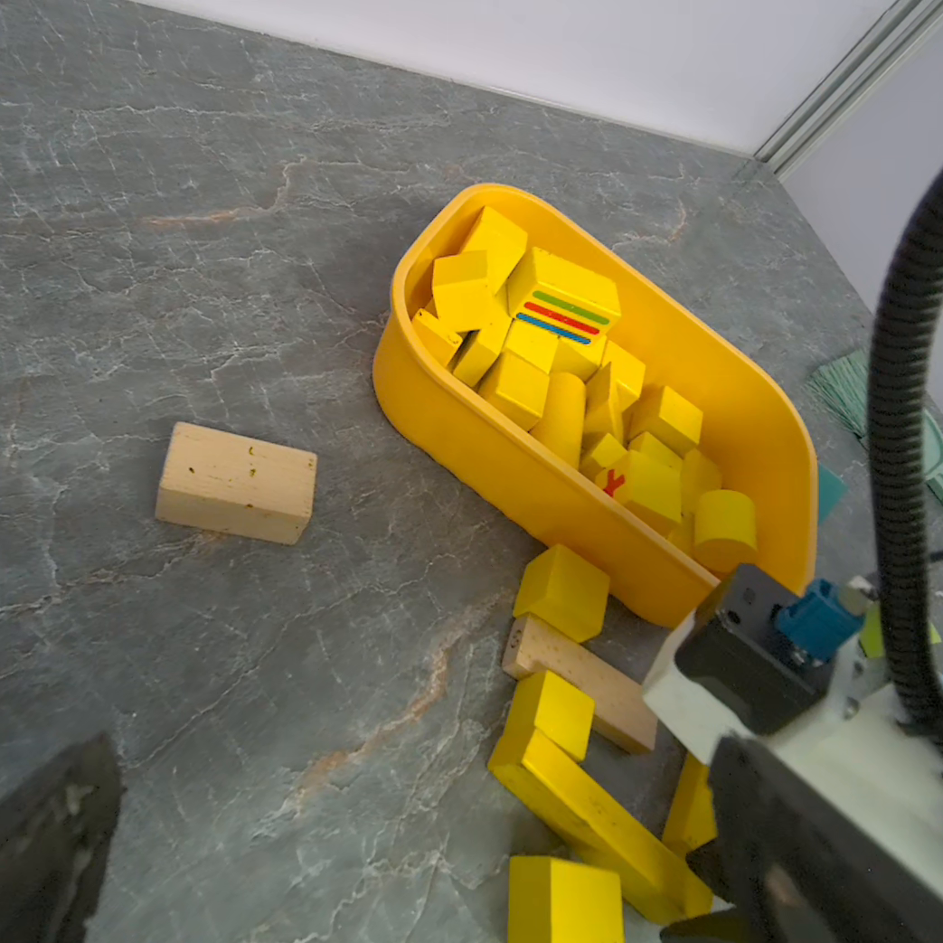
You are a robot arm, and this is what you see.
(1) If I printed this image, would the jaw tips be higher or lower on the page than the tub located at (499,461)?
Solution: Lower
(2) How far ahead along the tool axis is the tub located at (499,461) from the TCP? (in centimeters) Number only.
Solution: 18.9
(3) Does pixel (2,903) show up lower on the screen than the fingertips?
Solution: Yes
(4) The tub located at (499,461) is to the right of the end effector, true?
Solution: Yes
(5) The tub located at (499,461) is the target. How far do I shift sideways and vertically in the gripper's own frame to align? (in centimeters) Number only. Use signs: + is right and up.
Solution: [4.9, -5.3]
